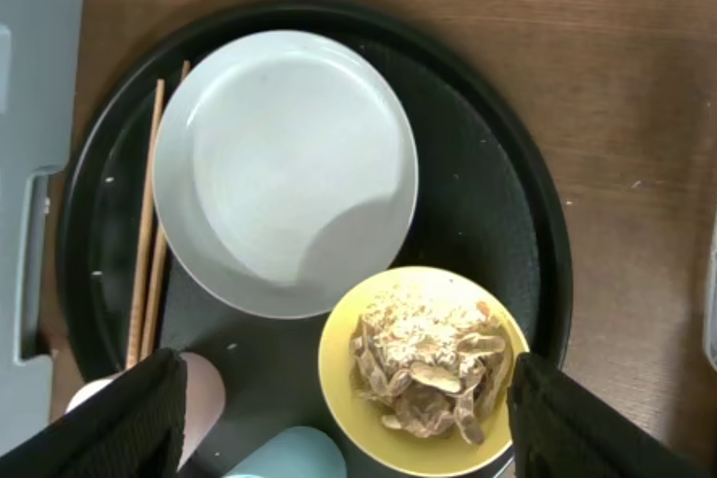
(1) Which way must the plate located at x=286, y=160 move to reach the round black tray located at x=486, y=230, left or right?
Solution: right
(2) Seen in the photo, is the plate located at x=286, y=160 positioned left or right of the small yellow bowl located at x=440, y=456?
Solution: left
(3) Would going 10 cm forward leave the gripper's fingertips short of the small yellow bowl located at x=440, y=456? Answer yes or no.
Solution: yes
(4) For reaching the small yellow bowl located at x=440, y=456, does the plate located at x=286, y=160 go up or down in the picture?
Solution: down
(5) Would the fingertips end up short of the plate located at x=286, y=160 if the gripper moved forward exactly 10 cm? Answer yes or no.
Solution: yes
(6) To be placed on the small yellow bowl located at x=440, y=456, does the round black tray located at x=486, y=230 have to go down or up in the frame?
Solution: down
